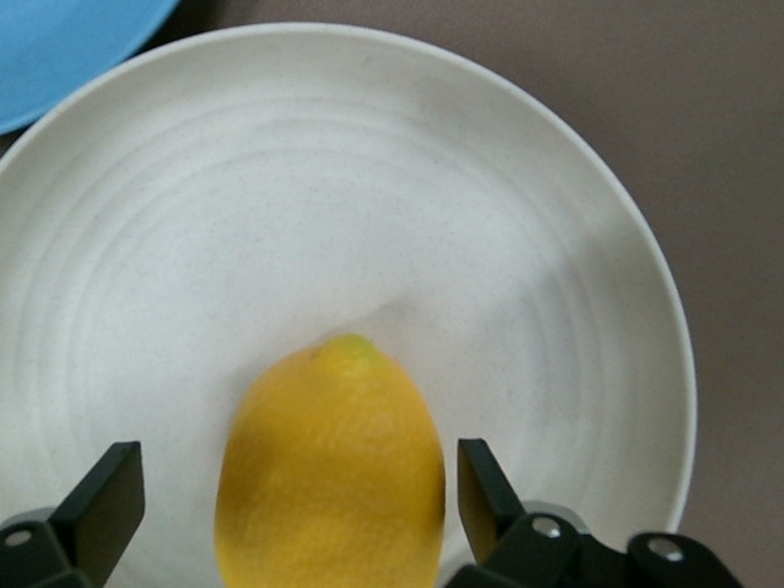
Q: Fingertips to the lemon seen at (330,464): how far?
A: approximately 43 mm
